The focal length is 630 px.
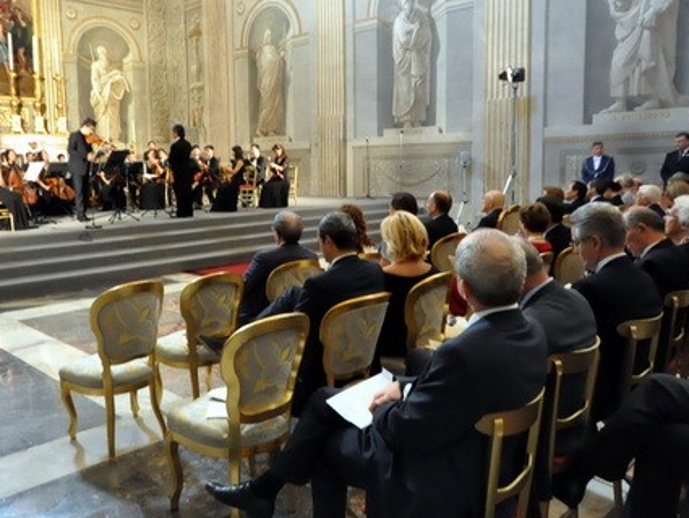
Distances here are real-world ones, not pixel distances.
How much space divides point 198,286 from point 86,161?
253 inches

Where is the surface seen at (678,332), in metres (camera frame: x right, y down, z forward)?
(1.64, 0.36, 3.10)

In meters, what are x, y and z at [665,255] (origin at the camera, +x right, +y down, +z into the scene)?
(1.50, -0.02, 2.94)

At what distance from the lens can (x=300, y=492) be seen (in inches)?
109

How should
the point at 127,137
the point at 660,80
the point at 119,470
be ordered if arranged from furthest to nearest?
the point at 127,137, the point at 660,80, the point at 119,470

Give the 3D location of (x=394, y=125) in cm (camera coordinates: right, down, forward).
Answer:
(103, -272, 1272)

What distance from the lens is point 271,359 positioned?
2.39 m

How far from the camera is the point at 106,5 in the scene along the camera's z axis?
52.1 ft

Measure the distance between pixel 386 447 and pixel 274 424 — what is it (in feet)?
2.54

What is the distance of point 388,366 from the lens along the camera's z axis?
10.9ft

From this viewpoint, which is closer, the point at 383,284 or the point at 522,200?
the point at 383,284

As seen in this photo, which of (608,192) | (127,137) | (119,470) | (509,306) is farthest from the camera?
(127,137)

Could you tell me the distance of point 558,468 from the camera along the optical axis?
7.40 ft

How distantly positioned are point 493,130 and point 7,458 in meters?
9.51

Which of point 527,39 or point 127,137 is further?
point 127,137

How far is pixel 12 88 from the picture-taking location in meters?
14.2

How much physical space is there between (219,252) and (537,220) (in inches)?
227

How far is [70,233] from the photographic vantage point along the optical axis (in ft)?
26.7

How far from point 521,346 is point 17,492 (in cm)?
235

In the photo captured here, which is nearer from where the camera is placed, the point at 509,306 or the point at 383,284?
the point at 509,306

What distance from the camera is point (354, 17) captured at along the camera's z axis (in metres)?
12.9

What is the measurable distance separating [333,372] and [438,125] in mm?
9853

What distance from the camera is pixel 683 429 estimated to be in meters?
1.95
